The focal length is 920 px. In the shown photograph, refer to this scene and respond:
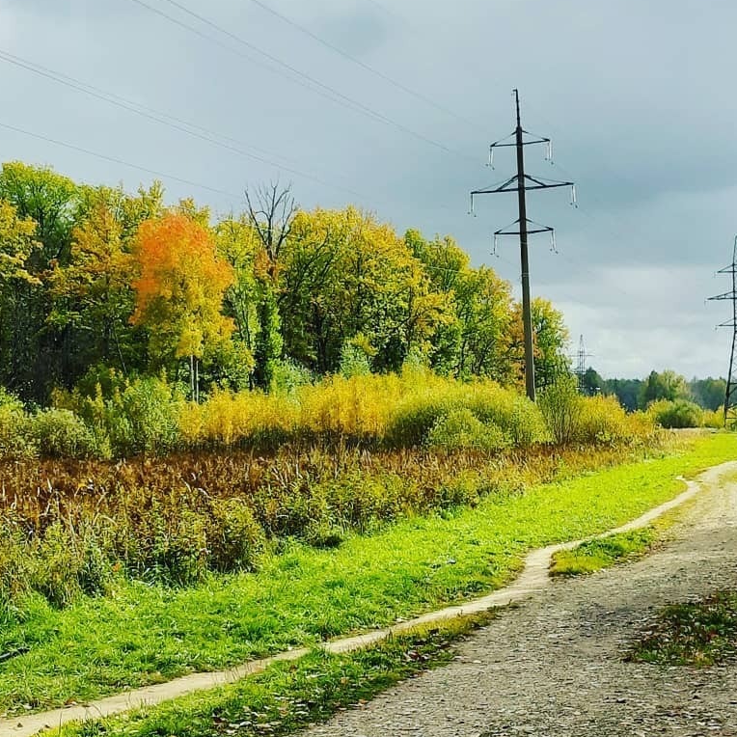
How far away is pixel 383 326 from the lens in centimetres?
5175

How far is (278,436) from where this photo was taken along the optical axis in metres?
31.1

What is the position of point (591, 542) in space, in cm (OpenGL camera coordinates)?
(373, -290, -1550)

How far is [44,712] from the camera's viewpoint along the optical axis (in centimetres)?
871

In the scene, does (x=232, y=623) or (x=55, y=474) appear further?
(x=55, y=474)

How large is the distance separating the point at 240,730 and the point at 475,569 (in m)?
6.95

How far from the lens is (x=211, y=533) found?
46.5 feet

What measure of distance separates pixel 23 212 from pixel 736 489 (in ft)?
142

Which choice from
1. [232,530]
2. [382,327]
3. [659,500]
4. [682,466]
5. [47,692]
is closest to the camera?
[47,692]

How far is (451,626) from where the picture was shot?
1078 centimetres

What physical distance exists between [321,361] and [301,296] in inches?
151

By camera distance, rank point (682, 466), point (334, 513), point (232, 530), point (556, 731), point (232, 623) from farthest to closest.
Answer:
point (682, 466) → point (334, 513) → point (232, 530) → point (232, 623) → point (556, 731)

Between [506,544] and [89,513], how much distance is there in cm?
704

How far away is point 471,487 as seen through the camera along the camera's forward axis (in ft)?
68.2

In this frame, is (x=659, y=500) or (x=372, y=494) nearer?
(x=372, y=494)

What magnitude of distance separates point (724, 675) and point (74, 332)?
5028 centimetres

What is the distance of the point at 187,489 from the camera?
50.8 ft

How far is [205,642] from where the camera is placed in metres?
10.5

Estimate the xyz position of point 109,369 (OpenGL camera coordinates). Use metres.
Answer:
(-12.58, -0.05, -45.02)

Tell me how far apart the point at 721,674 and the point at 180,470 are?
12.6 metres

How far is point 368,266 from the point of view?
169ft

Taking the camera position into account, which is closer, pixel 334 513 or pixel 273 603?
pixel 273 603

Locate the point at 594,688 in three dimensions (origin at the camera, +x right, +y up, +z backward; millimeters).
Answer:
(1978, -2789, -8171)
